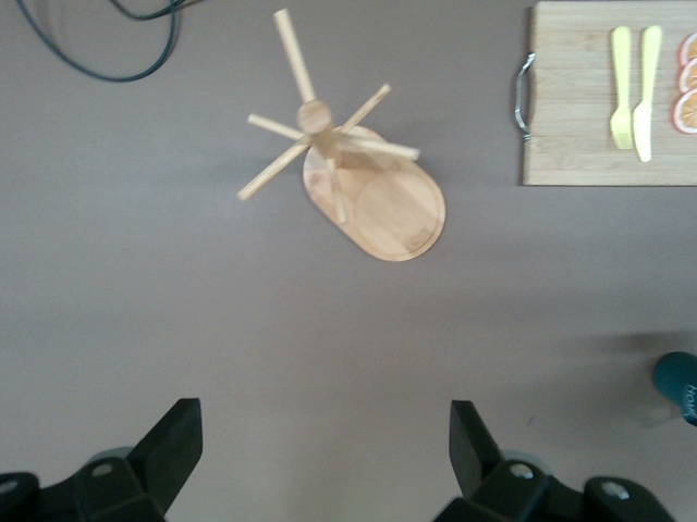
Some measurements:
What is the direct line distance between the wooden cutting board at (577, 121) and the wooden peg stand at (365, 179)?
302 millimetres
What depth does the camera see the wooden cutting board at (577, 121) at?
574 millimetres
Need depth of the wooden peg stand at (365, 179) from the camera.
594 millimetres
